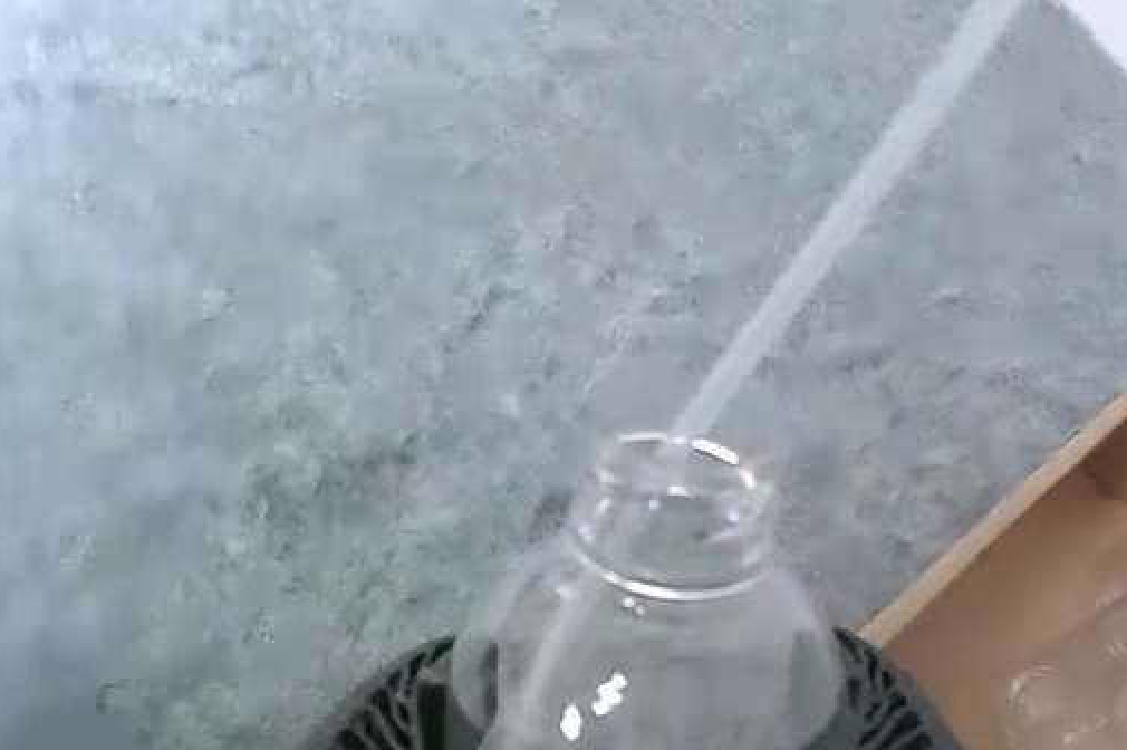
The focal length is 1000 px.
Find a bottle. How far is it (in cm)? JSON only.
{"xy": [646, 737], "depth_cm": 11.1}
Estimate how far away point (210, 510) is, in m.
0.245
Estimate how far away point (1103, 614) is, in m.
0.292
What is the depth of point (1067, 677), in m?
0.278
